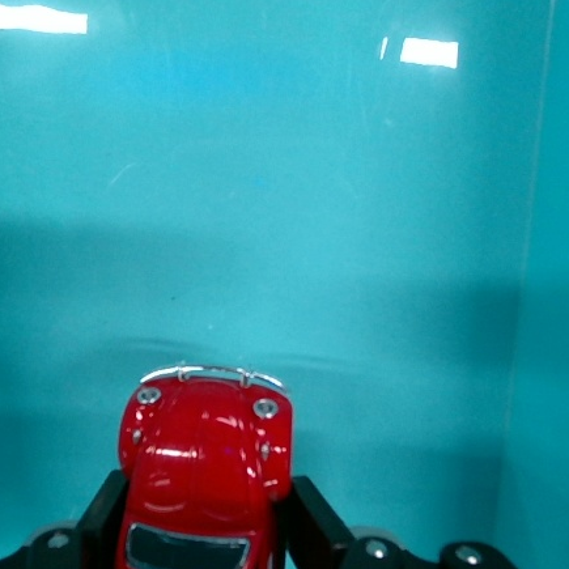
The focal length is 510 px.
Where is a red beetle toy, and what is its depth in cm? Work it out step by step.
Location: (207, 429)
Edge pixels: (128, 494), (280, 500)
Size in pixels = sqrt((280 - 128)^2 + (500 - 494)^2) = 152 px
True size ≈ 3.9 cm
Depth = focal length * true size / size in pixels = 510 * 3.9 / 152 = 13.1 cm
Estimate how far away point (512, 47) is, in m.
0.160
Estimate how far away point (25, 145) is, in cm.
17.4
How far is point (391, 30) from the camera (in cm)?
16.0
